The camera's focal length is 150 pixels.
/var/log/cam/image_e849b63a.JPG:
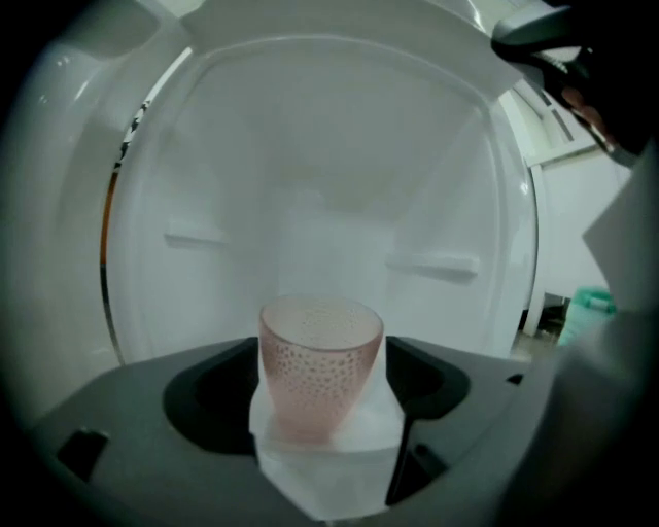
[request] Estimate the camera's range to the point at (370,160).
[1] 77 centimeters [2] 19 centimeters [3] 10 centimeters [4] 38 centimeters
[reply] [2] 19 centimeters
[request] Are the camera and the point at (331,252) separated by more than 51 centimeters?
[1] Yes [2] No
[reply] [2] No
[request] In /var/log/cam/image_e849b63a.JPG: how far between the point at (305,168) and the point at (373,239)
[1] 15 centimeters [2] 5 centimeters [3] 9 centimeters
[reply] [1] 15 centimeters
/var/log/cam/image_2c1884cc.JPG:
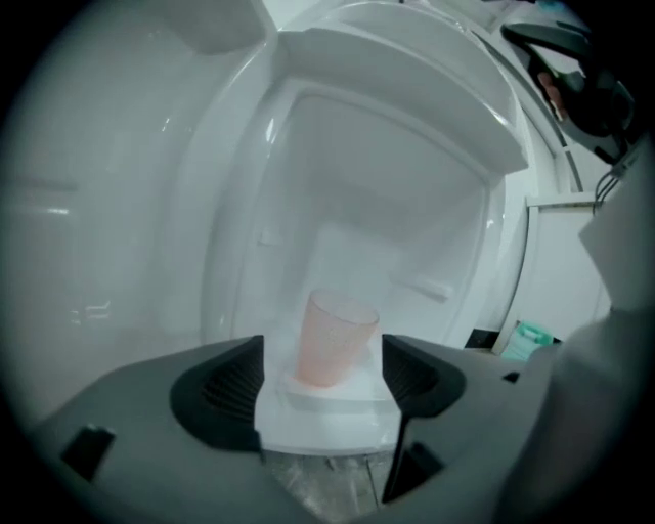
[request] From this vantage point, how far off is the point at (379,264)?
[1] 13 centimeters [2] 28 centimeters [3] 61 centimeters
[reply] [2] 28 centimeters
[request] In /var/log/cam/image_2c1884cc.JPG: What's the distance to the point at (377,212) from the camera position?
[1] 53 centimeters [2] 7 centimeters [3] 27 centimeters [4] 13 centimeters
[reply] [3] 27 centimeters
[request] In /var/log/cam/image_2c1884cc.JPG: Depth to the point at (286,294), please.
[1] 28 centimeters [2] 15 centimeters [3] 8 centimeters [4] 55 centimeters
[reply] [1] 28 centimeters
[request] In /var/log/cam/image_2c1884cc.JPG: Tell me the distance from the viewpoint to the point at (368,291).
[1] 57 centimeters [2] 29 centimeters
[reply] [2] 29 centimeters
